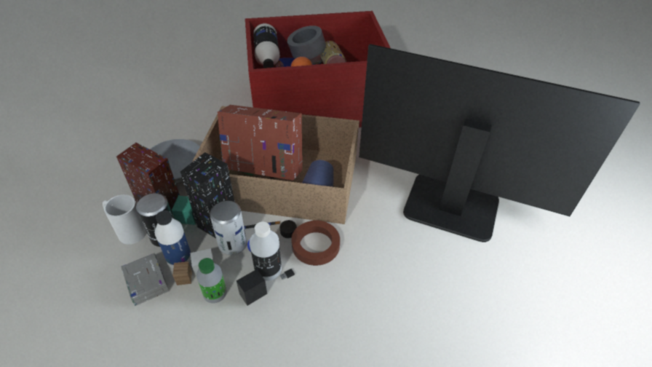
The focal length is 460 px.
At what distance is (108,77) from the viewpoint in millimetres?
1554

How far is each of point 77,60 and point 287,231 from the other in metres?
1.109

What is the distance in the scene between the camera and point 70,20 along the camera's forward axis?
6.015 ft

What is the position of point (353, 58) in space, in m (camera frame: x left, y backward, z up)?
(-0.092, -1.539, 0.421)

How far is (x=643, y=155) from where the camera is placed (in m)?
1.312

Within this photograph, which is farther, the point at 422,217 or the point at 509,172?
the point at 422,217

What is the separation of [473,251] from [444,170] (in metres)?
0.201

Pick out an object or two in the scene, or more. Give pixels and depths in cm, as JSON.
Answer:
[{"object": "block", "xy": [182, 273], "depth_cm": 97.5}, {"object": "can", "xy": [228, 227], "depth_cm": 98.3}, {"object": "box", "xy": [144, 279], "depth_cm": 97.6}, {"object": "bottle", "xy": [172, 239], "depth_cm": 95.7}]

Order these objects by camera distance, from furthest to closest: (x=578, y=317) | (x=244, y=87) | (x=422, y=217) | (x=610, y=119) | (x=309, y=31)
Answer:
(x=244, y=87) > (x=309, y=31) > (x=422, y=217) > (x=578, y=317) > (x=610, y=119)

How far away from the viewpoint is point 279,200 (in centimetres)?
109.9

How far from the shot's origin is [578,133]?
895 mm

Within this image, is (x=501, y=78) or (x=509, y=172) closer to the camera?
(x=501, y=78)

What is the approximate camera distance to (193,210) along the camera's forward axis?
1059 millimetres

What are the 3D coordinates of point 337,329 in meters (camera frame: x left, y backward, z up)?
(-0.023, -0.935, -0.299)

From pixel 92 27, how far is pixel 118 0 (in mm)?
241

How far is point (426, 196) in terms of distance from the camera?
1.179m

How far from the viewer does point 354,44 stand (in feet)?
4.930

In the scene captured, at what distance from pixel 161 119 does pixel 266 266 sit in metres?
0.684
